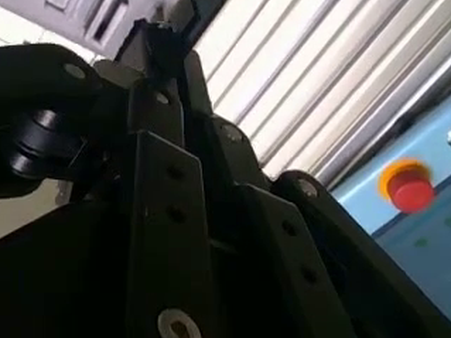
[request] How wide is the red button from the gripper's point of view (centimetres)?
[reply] 3 cm
